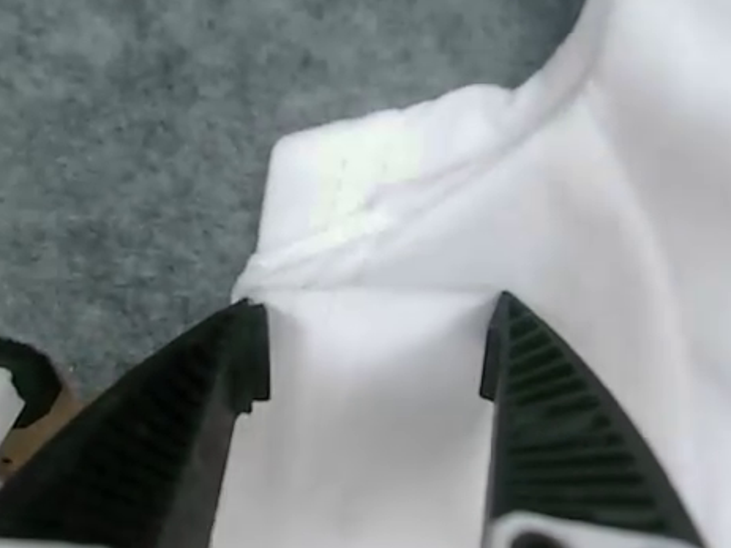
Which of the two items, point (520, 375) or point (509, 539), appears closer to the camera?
point (509, 539)

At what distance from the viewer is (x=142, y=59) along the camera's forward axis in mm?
100

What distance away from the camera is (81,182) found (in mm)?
112

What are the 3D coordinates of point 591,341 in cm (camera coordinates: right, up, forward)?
(3.8, -1.1, 12.8)

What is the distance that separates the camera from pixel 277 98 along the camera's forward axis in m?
0.104

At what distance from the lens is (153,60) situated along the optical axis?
0.101m

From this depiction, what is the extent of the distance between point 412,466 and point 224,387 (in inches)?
1.97

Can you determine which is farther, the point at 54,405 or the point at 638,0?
the point at 54,405

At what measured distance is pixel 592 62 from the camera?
100 mm

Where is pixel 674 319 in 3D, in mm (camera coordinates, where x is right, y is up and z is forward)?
(51, -7, 125)

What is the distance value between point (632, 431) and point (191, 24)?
3.14 inches

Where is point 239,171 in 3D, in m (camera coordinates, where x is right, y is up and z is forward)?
(-0.020, 0.016, 0.110)

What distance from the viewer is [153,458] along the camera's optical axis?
9.3 centimetres

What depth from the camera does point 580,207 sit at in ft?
0.372

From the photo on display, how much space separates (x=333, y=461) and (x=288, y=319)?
3.6 cm

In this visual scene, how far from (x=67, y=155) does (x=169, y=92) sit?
21 mm

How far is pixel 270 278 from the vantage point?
12.2 cm

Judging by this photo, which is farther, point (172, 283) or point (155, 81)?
point (172, 283)

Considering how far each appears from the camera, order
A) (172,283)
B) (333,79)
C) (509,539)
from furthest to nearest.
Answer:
1. (172,283)
2. (333,79)
3. (509,539)

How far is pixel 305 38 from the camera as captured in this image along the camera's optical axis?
0.098m

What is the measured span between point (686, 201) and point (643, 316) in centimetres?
2.2

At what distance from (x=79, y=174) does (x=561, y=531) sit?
8.5 centimetres

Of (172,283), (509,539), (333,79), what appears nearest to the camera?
(509,539)
